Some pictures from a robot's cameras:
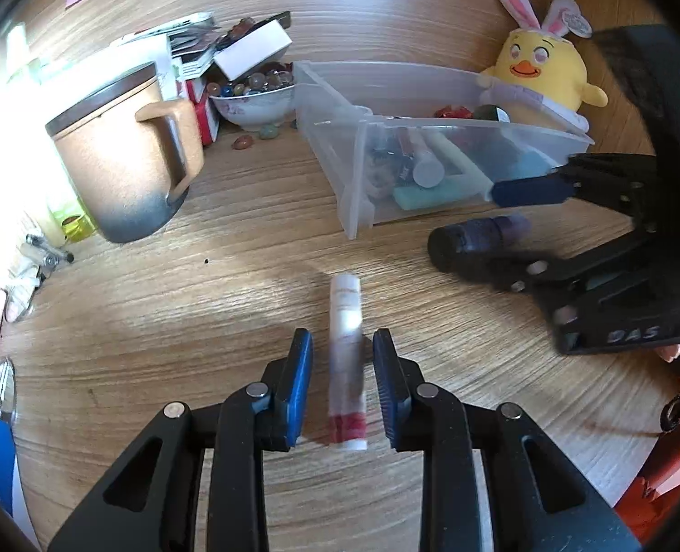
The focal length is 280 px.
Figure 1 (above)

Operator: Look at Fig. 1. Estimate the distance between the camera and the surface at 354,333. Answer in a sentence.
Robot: It's 4.8 inches away.
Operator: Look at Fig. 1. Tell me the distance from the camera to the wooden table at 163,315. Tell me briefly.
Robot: Roughly 5.3 inches.
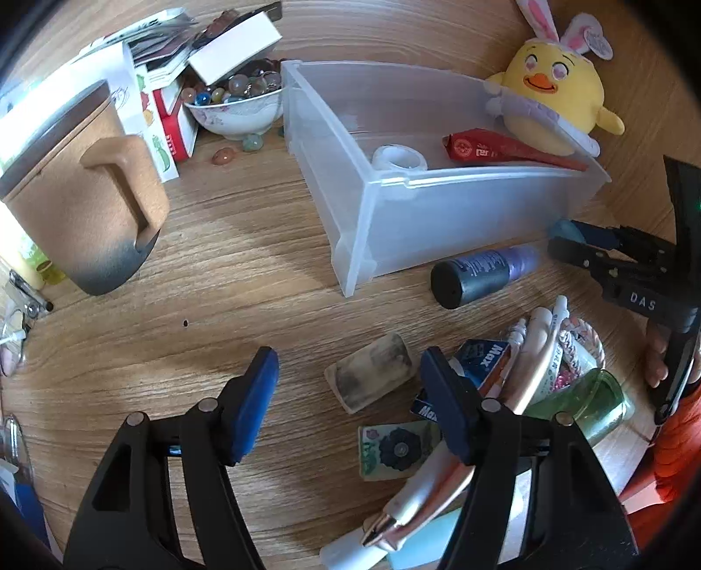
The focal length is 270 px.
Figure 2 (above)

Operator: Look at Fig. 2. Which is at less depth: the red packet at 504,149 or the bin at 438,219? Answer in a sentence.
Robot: Pretty sure it's the bin.
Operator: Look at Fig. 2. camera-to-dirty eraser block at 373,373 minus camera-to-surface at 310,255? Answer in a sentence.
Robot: My estimate is -1.6 inches.
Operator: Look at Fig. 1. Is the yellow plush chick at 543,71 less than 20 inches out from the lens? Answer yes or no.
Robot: yes
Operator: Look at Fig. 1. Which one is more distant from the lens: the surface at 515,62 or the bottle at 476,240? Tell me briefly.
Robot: Probably the surface at 515,62.
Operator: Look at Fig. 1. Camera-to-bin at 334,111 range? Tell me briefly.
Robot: Roughly 5.2 inches.
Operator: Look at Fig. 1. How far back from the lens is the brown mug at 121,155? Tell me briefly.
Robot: Around 4.5 inches.
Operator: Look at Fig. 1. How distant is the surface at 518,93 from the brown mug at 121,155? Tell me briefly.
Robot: About 15.6 inches apart.
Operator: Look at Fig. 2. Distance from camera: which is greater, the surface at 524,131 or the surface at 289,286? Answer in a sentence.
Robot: The surface at 524,131 is more distant.
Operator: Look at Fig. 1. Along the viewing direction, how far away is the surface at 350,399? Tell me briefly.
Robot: 4.1 inches or so.
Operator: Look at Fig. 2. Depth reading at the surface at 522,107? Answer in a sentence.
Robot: I'd say 8.2 inches.
